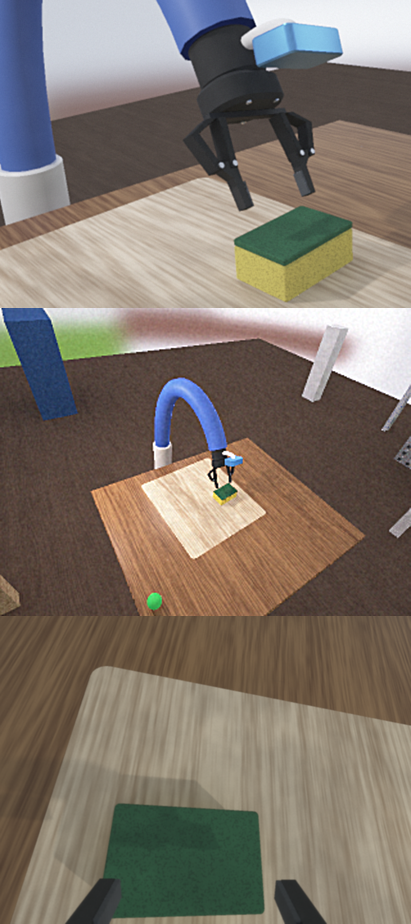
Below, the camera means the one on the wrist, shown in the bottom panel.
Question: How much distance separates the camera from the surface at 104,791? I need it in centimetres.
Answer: Approx. 16.8 centimetres.

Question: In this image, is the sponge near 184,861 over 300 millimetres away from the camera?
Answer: No.

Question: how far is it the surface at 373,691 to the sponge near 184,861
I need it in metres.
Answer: Approx. 0.297 metres.

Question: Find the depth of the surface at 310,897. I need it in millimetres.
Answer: Approx. 172 millimetres.

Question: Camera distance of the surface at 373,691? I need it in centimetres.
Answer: Approx. 27.3 centimetres.

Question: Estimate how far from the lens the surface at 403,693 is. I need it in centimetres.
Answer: Approx. 28.4 centimetres.

